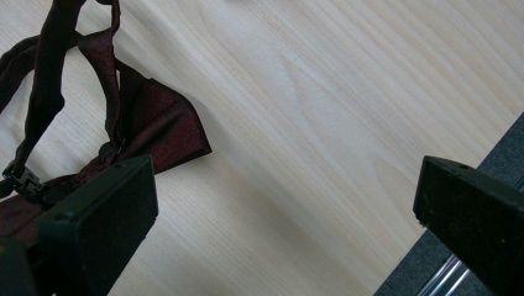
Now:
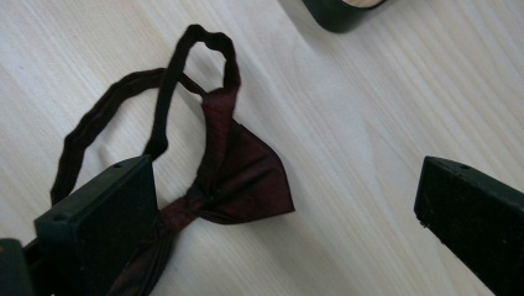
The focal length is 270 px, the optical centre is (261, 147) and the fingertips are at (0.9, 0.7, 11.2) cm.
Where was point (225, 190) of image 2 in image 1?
[138, 142]
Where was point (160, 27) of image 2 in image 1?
out of view
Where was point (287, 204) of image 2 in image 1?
[200, 143]
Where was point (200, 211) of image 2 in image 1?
[113, 165]
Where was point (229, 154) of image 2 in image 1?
[135, 105]
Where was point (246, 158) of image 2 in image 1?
[156, 108]
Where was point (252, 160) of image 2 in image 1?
[163, 109]
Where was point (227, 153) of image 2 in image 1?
[133, 104]
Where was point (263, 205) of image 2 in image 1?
[177, 150]
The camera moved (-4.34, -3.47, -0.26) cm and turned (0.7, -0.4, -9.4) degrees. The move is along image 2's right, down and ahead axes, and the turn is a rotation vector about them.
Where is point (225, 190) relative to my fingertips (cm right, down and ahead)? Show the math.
In image 1: (138, 142)
Lens distortion: small
Corrected for the turn = (138, 142) rotated by (-0.7, 0.4, 9.4) degrees = (143, 126)
Parallax in x = 143 - 225 = -82 px
Pixels from centre = 143 - 261 = -118 px
Depth = (focal length * move right - pixels from centre * move ahead) / parallax = (270 * (-4.34) - (-118) * (-0.26)) / (-82) = (-1171.8 - 30.68) / (-82) = -1202.48 / (-82) = 14.7 cm
Right of the camera = (x - centre x) * depth / focal length = (225 - 261) * 14.7 / 270 = -2.0 cm
Down from the camera = (y - centre y) * depth / focal length = (190 - 147) * 14.7 / 270 = 2.3 cm
Offset = (right, down, depth) - fingertips = (-2.0, 2.3, 14.7) - (0.9, 0.7, 11.2) = (-2.9, 1.6, 3.5) cm
Is that point where the fingertips would close? no
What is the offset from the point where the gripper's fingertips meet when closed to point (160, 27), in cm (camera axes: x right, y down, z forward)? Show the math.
In image 1: out of view, so can't triangulate
Estimated depth: about 16.0 cm
Right of the camera = (x - centre x) * depth / focal length = (160 - 261) * 16.0 / 270 = -6.0 cm
Down from the camera = (y - centre y) * depth / focal length = (27 - 147) * 16.0 / 270 = -7.1 cm
Offset = (right, down, depth) - fingertips = (-6.0, -7.1, 16.0) - (0.9, 0.7, 11.2) = (-6.9, -7.8, 4.8) cm
Is that point where the fingertips would close? no
